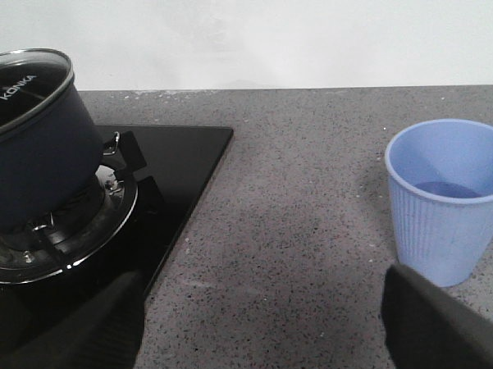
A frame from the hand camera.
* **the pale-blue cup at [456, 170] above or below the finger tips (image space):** above
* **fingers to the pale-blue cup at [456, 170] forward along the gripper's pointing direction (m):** 0.163
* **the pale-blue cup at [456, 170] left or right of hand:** right
